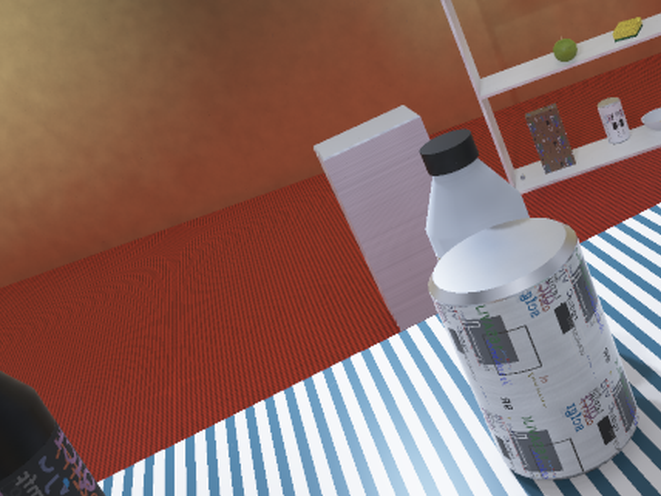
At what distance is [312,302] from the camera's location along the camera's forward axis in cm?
245.7

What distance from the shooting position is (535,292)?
0.38 m

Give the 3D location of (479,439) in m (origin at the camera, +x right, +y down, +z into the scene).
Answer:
(0.081, 0.104, 0.483)

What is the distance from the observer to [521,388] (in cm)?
40.3

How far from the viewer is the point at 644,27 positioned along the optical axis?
235.7 centimetres

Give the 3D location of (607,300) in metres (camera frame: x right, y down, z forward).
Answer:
(0.174, 0.033, 0.549)

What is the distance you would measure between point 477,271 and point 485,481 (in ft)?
0.38

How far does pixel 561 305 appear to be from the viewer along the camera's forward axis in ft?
1.28

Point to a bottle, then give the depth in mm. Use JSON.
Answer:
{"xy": [10, 476], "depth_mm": 431}

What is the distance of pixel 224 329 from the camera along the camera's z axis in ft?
8.35

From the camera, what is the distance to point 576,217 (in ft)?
7.30

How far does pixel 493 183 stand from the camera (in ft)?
1.57

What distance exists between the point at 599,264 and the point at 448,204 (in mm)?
168

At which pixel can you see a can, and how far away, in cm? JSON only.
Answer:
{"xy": [536, 348], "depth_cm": 39.2}
